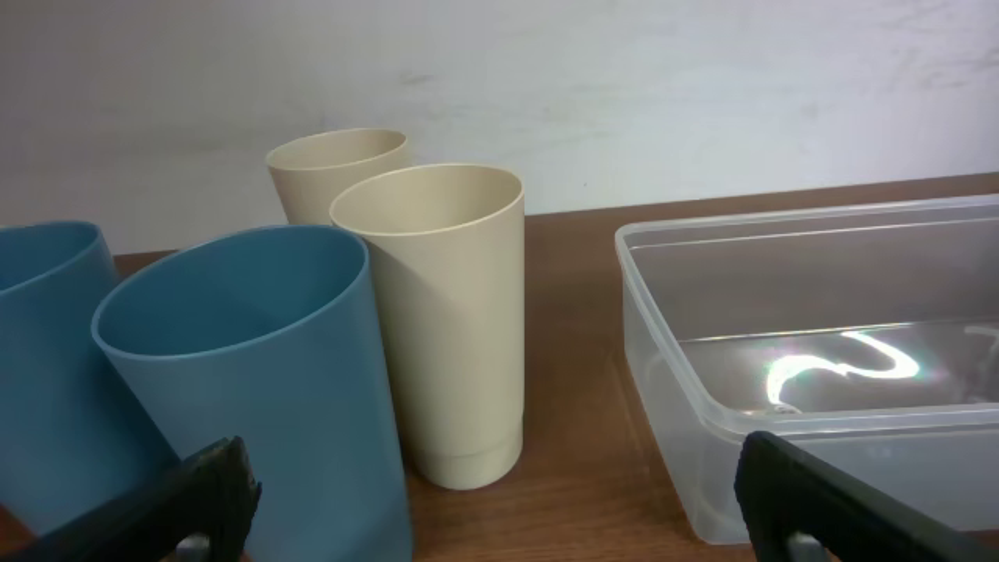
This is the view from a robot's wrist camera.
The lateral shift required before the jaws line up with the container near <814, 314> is twenty-four centimetres to the right.
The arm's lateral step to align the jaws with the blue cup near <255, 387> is eight centimetres to the left.
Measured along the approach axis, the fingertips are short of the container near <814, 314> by twenty-six centimetres.
